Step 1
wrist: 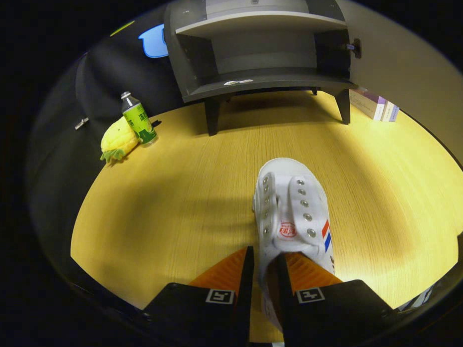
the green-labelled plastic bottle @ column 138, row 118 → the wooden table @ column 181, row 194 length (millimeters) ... 301
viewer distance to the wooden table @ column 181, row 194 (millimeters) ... 281
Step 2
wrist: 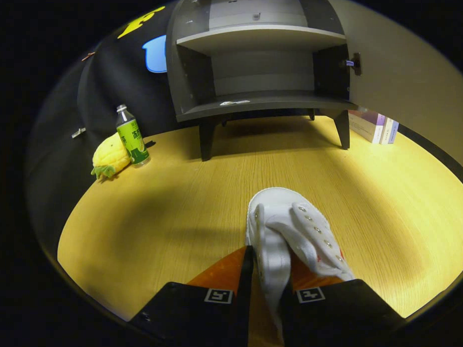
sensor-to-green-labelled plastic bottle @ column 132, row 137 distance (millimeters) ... 378
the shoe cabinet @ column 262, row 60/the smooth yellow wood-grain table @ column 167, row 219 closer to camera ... smooth yellow wood-grain table
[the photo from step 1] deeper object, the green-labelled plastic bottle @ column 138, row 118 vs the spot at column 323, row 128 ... green-labelled plastic bottle @ column 138, row 118
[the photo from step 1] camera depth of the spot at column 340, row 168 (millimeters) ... 229
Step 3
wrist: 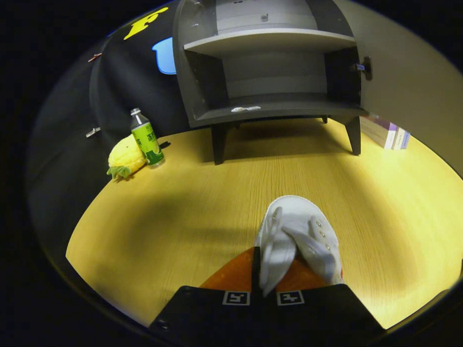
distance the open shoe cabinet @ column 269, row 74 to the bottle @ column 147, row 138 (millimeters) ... 429
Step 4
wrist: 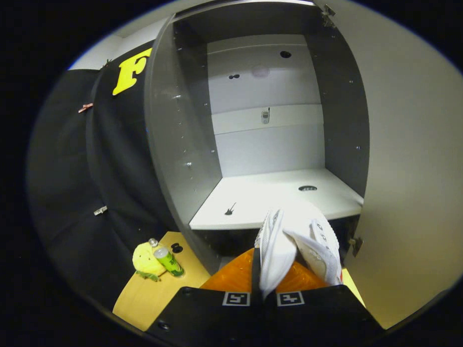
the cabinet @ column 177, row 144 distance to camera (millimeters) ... 286
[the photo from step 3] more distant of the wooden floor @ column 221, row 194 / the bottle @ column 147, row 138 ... bottle
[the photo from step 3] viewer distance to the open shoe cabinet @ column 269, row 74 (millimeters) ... 431
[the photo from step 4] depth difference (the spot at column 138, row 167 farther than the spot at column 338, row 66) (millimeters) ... 433
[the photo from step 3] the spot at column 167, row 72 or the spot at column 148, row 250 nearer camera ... spot at column 148, row 250
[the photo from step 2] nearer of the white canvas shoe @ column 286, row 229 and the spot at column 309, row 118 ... white canvas shoe @ column 286, row 229
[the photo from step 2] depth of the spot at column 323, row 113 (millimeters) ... 284
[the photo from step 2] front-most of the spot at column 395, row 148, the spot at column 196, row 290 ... spot at column 196, row 290
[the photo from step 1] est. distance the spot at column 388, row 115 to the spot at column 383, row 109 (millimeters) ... 33
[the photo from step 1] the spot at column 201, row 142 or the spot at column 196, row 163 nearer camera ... spot at column 196, row 163
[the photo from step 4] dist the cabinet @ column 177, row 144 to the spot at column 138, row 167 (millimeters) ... 507
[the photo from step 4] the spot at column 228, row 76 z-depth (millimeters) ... 441
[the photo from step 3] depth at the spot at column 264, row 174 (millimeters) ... 306
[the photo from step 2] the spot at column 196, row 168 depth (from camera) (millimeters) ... 344
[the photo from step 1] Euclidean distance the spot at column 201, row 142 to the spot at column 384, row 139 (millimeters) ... 429
